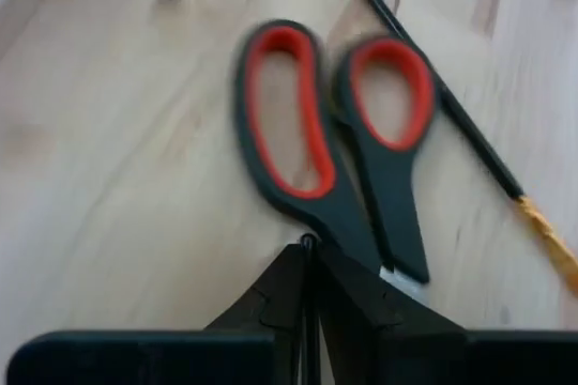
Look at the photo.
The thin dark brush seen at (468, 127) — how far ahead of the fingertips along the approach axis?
approx. 32 mm
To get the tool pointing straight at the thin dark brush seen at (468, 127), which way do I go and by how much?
right 60 mm and up 36 mm
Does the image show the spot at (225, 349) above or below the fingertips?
below
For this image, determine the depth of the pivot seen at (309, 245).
approx. 107 mm
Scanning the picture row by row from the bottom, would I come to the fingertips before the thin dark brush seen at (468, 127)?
yes
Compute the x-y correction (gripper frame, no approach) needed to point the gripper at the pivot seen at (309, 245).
left 0 mm and up 5 mm
